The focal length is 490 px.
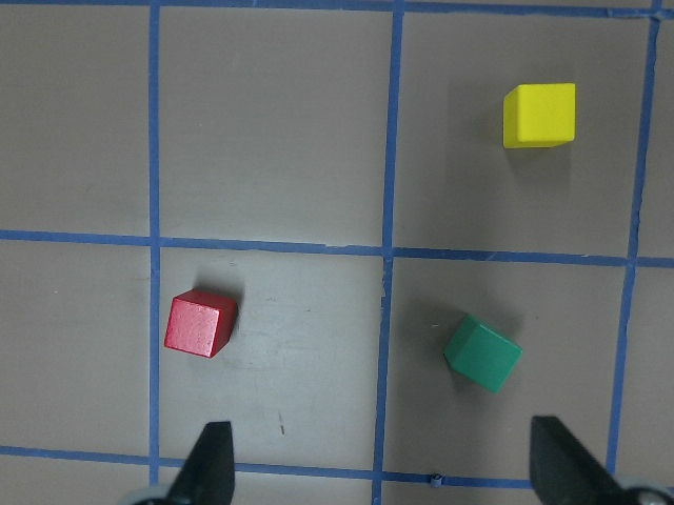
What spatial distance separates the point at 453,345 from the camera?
18.68 inches

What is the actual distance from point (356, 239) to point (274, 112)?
0.497 feet

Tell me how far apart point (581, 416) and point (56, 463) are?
1.848 feet

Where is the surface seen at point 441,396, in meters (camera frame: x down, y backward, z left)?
(0.147, -0.506, -0.106)

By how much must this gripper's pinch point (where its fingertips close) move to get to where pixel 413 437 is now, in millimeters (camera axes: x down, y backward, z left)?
(134, -351, -65)

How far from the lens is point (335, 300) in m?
0.50

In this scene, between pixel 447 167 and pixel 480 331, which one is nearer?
pixel 480 331

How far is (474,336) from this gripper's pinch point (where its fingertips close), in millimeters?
309

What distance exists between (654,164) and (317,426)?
0.43 meters

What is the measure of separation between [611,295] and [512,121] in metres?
0.20

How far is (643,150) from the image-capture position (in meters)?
0.47

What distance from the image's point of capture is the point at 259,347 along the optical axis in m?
0.51

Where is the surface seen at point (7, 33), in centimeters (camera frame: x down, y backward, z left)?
(-22.5, -49.2, 33.7)

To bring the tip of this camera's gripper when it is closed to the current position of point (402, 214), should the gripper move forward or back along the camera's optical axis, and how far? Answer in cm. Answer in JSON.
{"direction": "forward", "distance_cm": 33.1}

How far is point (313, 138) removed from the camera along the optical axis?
488mm

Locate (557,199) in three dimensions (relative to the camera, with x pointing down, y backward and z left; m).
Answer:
(-0.055, -0.483, -0.215)

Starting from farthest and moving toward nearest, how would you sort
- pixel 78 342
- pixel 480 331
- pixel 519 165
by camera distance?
pixel 78 342 → pixel 519 165 → pixel 480 331

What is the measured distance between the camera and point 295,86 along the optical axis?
484mm

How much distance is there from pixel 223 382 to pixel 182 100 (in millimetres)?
294

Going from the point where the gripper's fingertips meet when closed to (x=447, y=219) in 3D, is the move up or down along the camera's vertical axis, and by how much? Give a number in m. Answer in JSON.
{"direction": "up", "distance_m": 0.093}

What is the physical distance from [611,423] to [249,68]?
0.51m

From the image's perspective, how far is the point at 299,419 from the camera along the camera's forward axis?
515mm

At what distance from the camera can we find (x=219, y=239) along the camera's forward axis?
0.50m

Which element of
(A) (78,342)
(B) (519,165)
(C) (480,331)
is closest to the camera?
(C) (480,331)

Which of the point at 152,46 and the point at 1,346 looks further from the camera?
the point at 1,346

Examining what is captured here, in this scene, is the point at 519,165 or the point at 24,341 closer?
the point at 519,165

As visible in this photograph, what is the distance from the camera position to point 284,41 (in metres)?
0.48
